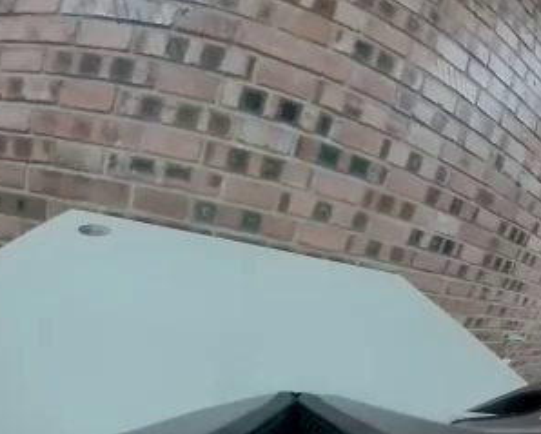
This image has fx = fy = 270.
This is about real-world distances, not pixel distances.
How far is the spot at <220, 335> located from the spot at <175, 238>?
28 centimeters
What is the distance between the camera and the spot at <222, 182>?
56 centimeters
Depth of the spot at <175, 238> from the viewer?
51 centimeters
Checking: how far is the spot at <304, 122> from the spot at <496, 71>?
60 centimeters
